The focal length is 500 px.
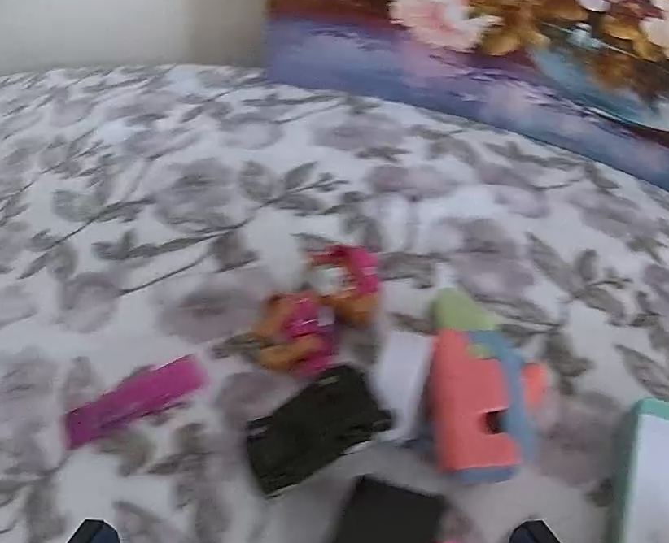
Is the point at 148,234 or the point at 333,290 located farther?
the point at 148,234

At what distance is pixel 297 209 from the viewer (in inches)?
13.32

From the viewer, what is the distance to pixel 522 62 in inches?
14.67

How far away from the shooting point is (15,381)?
25.1 cm

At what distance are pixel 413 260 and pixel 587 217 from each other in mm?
151

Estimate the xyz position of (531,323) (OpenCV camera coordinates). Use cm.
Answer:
(11.6, 2.6, 27.8)

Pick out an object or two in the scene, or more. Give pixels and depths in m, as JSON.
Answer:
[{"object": "black box", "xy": [382, 533], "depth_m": 0.173}]

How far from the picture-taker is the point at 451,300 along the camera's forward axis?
0.252m

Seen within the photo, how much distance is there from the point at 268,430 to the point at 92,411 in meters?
0.099

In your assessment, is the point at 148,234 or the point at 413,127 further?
the point at 413,127

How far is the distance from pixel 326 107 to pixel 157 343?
0.262 m

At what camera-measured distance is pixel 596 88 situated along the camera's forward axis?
0.358 metres

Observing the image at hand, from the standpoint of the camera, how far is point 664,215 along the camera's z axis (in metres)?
0.355

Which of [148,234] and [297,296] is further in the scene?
[148,234]

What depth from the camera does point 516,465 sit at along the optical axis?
7.15 inches

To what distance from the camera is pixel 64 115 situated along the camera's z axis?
0.456 metres

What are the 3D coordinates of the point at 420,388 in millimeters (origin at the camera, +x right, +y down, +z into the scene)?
(37, 49, 206)

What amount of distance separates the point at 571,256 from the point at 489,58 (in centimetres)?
18.3
